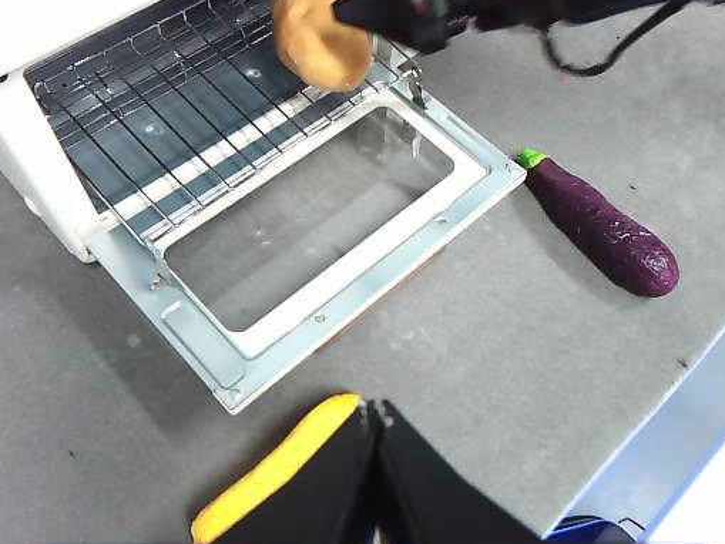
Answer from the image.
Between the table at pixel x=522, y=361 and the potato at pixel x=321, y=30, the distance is 0.274 meters.
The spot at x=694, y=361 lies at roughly 0.482 meters from the camera.
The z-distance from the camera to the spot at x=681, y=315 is 0.500 meters.
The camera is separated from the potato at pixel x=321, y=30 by 0.446 meters.
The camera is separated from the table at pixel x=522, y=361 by 0.475 meters.
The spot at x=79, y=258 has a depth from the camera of 0.465 meters.
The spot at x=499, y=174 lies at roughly 0.503 meters from the camera.
